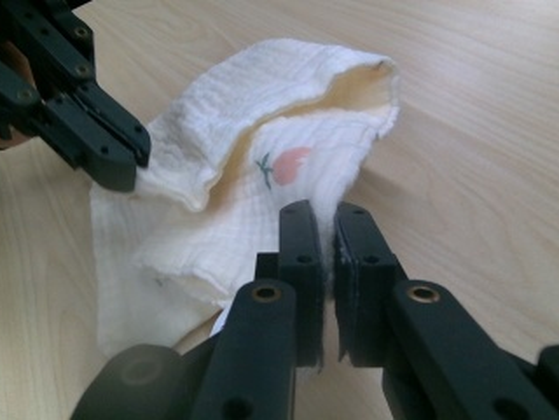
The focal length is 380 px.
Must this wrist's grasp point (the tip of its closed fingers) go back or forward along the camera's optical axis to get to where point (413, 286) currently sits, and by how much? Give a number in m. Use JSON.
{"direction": "back", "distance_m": 0.041}

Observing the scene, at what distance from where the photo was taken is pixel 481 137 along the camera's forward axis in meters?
0.198

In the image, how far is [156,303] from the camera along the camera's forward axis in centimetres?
17.3

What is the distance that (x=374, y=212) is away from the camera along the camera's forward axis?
18.4 cm

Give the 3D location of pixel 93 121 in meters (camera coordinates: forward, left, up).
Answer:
(0.145, 0.070, 0.033)

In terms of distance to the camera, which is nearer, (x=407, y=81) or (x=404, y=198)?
(x=404, y=198)

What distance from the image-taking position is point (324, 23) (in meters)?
0.312

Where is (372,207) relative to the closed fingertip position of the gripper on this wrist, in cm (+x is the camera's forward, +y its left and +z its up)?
(7.4, -3.5, 0.8)

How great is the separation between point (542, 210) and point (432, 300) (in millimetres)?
133

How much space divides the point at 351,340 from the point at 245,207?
0.276 feet

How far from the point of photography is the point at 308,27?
314mm

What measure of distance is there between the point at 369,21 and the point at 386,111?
0.164 meters

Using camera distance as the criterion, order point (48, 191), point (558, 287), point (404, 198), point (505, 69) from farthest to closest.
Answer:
1. point (48, 191)
2. point (505, 69)
3. point (404, 198)
4. point (558, 287)

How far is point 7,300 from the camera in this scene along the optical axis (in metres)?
0.203

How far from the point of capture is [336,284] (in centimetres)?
8.8

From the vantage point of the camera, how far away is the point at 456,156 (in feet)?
0.636

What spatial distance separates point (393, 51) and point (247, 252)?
201 mm

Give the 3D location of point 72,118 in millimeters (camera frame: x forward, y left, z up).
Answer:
(142, 77, 34)

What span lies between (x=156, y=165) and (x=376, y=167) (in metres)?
0.111

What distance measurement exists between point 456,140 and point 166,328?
0.172 meters

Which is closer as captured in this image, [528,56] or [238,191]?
[238,191]

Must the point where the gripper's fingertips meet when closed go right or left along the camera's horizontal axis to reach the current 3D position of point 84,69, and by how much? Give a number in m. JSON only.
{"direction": "left", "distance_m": 0.092}

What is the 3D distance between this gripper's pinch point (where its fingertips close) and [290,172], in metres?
0.027

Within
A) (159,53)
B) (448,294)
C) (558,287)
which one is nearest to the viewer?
(448,294)

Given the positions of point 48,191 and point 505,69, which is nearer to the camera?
point 505,69

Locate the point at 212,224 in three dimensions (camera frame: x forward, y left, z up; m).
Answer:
(0.153, 0.027, -0.006)

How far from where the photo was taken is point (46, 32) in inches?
6.26
